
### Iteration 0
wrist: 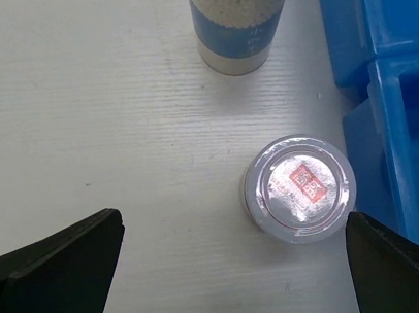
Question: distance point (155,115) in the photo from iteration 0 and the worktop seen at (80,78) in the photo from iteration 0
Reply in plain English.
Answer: Point (155,115) in the photo from iteration 0 and the worktop seen at (80,78) in the photo from iteration 0 sit about 6.6 cm from each other.


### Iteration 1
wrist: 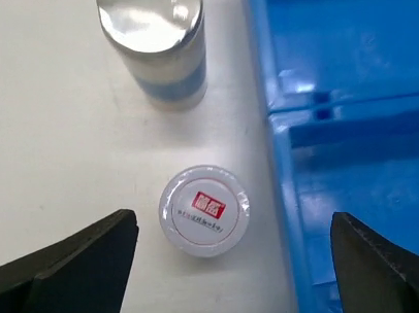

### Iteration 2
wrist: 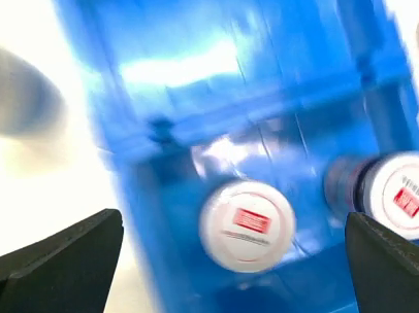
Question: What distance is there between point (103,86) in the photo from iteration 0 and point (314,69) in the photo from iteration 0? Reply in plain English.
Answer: The direct distance between point (103,86) in the photo from iteration 0 and point (314,69) in the photo from iteration 0 works out to 16.7 cm.


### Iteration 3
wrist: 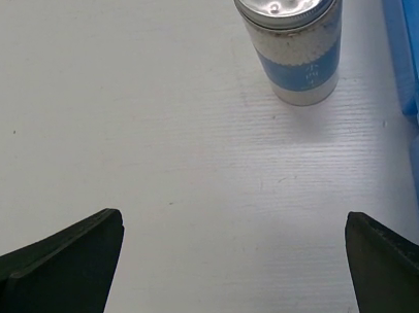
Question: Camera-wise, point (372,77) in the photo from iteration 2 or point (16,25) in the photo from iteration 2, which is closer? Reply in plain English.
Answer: Looking at point (372,77) in the photo from iteration 2 and point (16,25) in the photo from iteration 2, the camera sits closer to point (372,77) in the photo from iteration 2.


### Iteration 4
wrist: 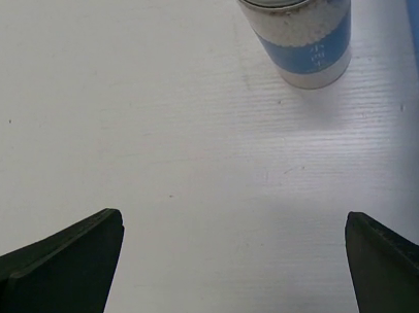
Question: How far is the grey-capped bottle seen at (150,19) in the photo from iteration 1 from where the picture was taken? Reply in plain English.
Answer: Along the camera's viewing axis, the grey-capped bottle seen at (150,19) in the photo from iteration 1 is 22.5 cm out.

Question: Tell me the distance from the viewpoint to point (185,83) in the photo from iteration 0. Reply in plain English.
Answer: The depth of point (185,83) in the photo from iteration 0 is 32.4 cm.

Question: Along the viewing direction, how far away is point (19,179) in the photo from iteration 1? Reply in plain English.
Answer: The range from the camera to point (19,179) in the photo from iteration 1 is 36.6 cm.

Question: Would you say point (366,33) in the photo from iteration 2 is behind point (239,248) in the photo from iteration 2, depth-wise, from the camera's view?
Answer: Yep.

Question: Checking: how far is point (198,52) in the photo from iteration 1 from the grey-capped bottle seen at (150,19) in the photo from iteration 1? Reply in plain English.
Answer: The grey-capped bottle seen at (150,19) in the photo from iteration 1 lies at a distance from point (198,52) in the photo from iteration 1 of about 4.6 cm.

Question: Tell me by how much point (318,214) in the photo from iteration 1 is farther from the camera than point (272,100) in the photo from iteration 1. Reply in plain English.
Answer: The distance from the camera to point (318,214) in the photo from iteration 1 minus the distance to point (272,100) in the photo from iteration 1 comes out to 9.9 cm.

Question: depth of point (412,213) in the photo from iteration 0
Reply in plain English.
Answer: Relative to the camera, point (412,213) in the photo from iteration 0 sits at a depth of 19.8 cm.

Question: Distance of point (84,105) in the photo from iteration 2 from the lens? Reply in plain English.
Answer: The camera sees point (84,105) in the photo from iteration 2 at a depth of 35.9 cm.

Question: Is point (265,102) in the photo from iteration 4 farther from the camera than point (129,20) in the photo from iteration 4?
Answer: Nope.

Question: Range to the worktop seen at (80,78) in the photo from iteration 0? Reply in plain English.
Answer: The worktop seen at (80,78) in the photo from iteration 0 lies at roughly 32.8 cm from the camera.

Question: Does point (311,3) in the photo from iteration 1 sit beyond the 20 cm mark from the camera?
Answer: Yep.

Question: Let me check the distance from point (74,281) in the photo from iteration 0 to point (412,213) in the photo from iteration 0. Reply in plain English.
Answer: The segment joining point (74,281) in the photo from iteration 0 and point (412,213) in the photo from iteration 0 has a length of 16.4 cm.

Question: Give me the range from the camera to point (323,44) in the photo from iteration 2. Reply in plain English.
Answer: Point (323,44) in the photo from iteration 2 sits 37.0 cm from the camera.

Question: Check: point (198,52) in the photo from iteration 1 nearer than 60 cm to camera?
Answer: Yep.

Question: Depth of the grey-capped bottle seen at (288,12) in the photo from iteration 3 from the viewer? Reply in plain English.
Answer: The image puts the grey-capped bottle seen at (288,12) in the photo from iteration 3 at a depth of 20.0 cm.

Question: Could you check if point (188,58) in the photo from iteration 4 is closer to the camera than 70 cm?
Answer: Yep.

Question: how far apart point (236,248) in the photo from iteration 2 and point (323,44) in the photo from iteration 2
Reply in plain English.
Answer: Straight-line distance, point (236,248) in the photo from iteration 2 to point (323,44) in the photo from iteration 2: 21.3 cm.

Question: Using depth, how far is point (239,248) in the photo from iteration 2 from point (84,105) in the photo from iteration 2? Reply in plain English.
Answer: The distance separating point (239,248) in the photo from iteration 2 and point (84,105) in the photo from iteration 2 is roughly 18.8 cm.

